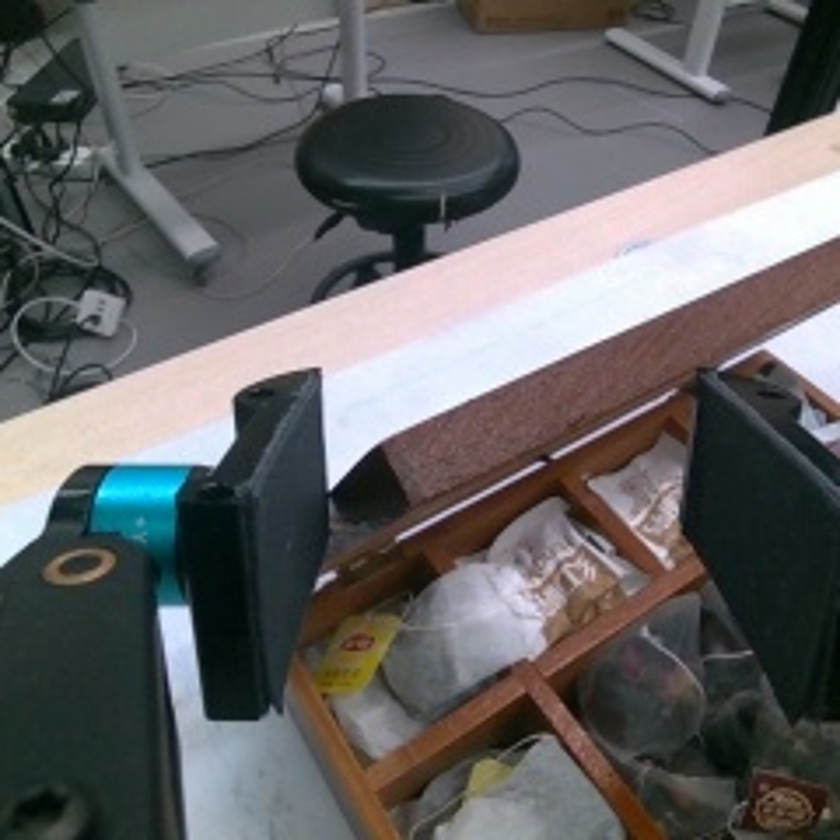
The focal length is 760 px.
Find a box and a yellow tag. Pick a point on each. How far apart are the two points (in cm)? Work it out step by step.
Box: at (519, 708), depth ≈ 24.1 cm
Yellow tag: at (365, 631), depth ≈ 26.0 cm
Offset in the image plane ≈ 5.4 cm
Depth offset = 26.0 - 24.1 = 1.9 cm
Total distance = √(offset in the image plane² + depth offset²) = √(5.4² + 1.9²) = 5.7 cm
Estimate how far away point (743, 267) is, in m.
0.49
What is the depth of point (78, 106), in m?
1.95
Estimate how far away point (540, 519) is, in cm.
29.3
